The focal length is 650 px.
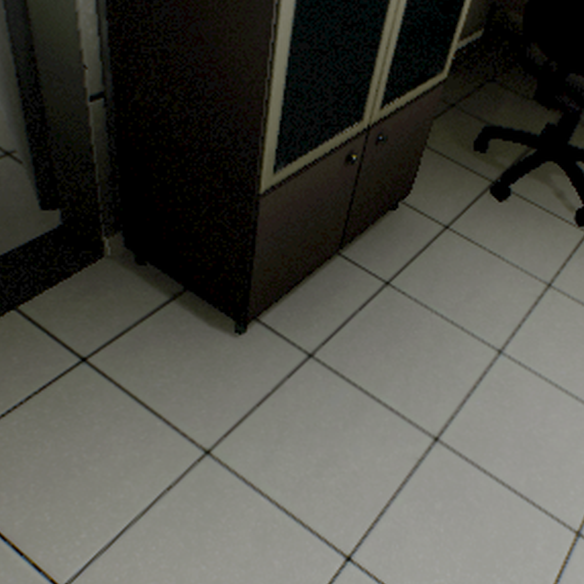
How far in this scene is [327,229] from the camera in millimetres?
2267

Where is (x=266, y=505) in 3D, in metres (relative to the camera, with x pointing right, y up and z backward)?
(-0.06, -0.60, -1.78)

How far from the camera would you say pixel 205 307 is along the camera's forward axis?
7.52 feet

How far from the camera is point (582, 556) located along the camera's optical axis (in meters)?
1.77

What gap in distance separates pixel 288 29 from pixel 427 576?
1408 millimetres

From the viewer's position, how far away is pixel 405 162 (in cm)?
255

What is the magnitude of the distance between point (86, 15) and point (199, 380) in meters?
1.06

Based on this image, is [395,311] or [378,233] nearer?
[395,311]

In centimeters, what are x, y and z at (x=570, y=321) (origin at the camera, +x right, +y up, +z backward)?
(111, -12, -248)

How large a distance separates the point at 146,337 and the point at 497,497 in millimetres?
1213

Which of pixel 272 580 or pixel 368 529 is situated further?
pixel 368 529

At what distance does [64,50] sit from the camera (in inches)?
76.0

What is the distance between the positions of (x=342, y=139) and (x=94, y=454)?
3.79 ft

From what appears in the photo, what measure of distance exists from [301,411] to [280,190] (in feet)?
2.22

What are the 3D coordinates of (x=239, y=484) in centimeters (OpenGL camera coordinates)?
(-14, -55, -182)

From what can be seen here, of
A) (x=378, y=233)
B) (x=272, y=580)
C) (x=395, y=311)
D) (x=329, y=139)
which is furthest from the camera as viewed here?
(x=378, y=233)

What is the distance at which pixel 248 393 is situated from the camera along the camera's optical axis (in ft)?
6.73

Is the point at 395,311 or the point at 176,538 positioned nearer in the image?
the point at 176,538

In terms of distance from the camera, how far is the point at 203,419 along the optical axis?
1962 millimetres

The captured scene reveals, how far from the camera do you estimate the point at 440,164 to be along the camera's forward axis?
10.4ft

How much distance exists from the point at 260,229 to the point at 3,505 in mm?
980

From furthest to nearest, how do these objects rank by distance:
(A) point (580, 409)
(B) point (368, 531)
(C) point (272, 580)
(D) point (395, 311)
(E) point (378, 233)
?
(E) point (378, 233) → (D) point (395, 311) → (A) point (580, 409) → (B) point (368, 531) → (C) point (272, 580)

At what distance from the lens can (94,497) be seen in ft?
5.74
